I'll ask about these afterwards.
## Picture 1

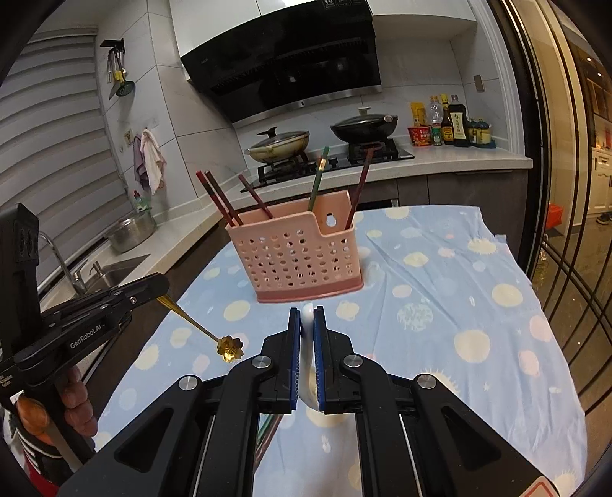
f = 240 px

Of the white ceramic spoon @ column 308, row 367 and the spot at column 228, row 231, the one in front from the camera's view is the white ceramic spoon @ column 308, row 367.
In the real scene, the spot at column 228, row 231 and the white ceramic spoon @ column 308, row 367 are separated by 27.0 cm, point to point.
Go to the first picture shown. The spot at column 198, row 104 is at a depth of 93.6 cm.
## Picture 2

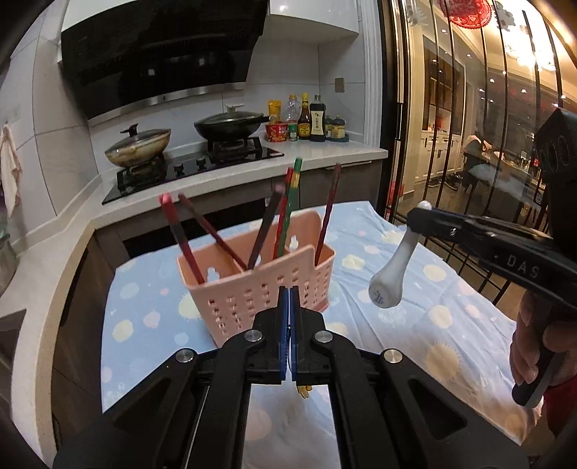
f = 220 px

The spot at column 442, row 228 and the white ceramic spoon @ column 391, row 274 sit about 5.9 cm from each other.
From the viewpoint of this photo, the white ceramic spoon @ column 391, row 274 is 16.5 cm away.
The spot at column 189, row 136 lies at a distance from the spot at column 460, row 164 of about 435.0 cm.
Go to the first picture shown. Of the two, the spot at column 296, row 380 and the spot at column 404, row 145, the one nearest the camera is the spot at column 296, row 380.
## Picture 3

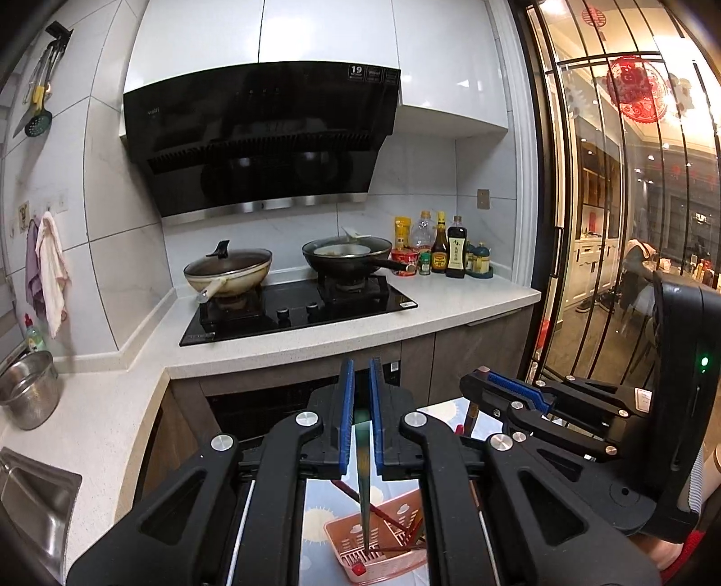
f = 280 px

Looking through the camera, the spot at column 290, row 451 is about 6.2 cm away.
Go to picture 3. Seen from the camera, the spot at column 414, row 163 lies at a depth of 123.5 cm.
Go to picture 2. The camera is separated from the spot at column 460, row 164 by 309.5 cm.
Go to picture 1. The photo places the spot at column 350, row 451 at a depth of 16.6 cm.
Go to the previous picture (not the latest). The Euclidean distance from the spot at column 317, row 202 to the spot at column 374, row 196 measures 39.5 cm.
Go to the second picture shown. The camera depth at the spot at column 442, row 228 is 12.1 cm.
